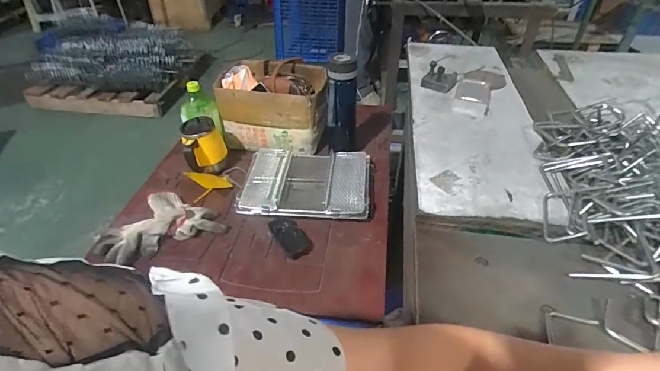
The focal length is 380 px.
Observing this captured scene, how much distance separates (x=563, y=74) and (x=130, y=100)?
8.282 feet

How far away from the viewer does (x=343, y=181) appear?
37.65 inches

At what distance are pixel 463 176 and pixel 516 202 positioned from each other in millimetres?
87

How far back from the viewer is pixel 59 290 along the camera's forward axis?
21.9cm

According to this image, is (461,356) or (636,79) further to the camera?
(636,79)

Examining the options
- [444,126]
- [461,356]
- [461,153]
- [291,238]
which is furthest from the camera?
[291,238]

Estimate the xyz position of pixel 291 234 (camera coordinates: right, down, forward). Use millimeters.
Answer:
(-88, 110, 868)

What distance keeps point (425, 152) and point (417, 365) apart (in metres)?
0.433

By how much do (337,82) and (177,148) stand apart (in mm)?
514

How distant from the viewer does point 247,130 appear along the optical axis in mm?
1084

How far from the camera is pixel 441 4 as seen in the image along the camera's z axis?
1666mm

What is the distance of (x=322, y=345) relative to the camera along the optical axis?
29.0 centimetres

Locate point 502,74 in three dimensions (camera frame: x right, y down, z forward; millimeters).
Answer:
(417, -269, 932)

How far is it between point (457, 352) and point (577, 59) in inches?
39.66

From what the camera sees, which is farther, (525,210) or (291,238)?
(291,238)

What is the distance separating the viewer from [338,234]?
0.884 metres

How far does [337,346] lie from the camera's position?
0.299m

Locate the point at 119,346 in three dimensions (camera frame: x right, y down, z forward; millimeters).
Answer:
(-117, 90, 215)

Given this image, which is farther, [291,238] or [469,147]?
[291,238]

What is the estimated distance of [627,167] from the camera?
0.598 meters

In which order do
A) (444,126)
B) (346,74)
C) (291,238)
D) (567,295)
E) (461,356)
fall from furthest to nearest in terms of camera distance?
(346,74) > (291,238) > (444,126) > (567,295) > (461,356)

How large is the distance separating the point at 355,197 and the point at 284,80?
0.404 meters

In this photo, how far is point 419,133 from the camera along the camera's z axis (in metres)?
0.721
